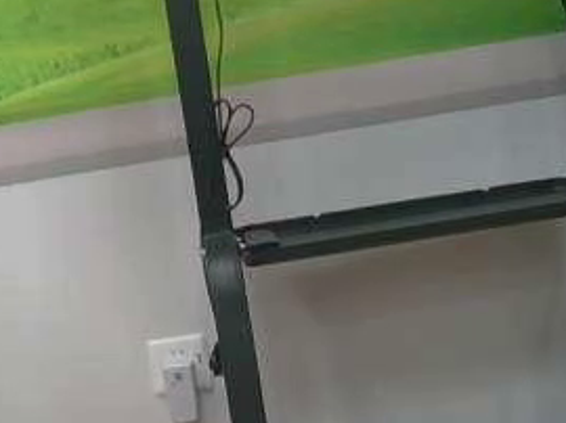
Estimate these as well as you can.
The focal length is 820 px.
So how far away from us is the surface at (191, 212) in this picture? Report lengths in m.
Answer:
Around 1.182 meters.
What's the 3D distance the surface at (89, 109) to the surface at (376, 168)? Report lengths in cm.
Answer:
It's about 41.6 centimeters.
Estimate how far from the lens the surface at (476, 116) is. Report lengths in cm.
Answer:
It's 120.5 centimeters away.
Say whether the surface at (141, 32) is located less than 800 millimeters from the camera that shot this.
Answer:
No
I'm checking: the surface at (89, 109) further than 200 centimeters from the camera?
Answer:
No
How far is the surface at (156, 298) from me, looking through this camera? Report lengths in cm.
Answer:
The camera is 119.2 centimeters from the surface at (156, 298).
